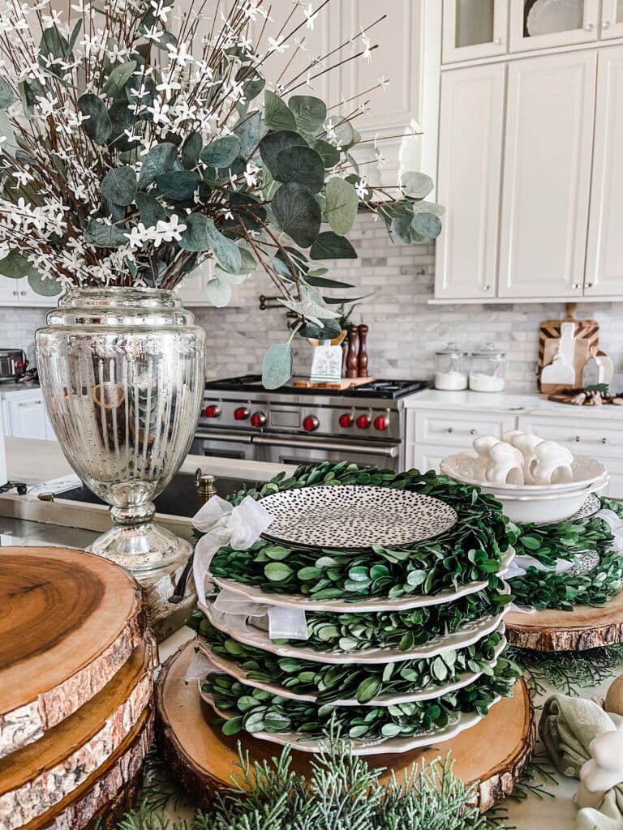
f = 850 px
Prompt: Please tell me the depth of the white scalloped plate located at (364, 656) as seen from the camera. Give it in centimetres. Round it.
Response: about 75 centimetres

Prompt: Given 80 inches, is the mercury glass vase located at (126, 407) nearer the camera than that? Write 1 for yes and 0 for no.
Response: 1

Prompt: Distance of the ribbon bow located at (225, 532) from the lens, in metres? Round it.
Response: about 0.86 metres

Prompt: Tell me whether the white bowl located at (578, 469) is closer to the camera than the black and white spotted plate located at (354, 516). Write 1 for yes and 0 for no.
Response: 0

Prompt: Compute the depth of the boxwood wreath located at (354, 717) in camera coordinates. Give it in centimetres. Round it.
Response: about 76 centimetres

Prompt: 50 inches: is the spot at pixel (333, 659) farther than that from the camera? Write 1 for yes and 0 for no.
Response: 0

